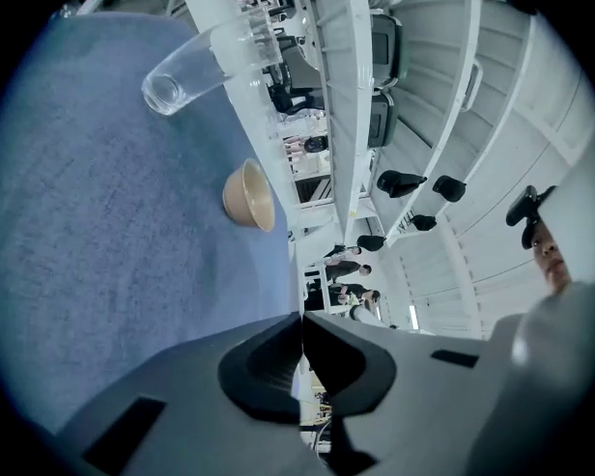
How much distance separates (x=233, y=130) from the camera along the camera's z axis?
20.9cm

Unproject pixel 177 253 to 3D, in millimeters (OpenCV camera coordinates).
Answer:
(-112, 14, 112)

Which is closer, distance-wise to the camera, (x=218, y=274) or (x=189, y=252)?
(x=189, y=252)

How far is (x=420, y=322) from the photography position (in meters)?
2.550

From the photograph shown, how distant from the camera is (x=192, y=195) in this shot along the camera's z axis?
0.439 feet

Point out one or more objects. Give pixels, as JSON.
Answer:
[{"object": "blue table", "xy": [103, 231]}, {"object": "glass", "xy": [184, 76]}, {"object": "bowl", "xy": [249, 194]}]

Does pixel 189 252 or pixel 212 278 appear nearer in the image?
pixel 189 252

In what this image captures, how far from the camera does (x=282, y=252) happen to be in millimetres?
436

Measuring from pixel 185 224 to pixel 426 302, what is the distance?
13.148 ft

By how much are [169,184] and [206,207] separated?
0.052 meters

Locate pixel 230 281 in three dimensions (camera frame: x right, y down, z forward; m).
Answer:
(-0.092, 0.060, 0.185)

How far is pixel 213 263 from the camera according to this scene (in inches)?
6.28

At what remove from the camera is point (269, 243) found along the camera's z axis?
1.124ft

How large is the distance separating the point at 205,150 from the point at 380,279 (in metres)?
5.370

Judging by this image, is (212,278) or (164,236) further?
(212,278)

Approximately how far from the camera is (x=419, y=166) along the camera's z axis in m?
0.702

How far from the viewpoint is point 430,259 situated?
2.324m

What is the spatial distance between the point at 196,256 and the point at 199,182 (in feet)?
0.278
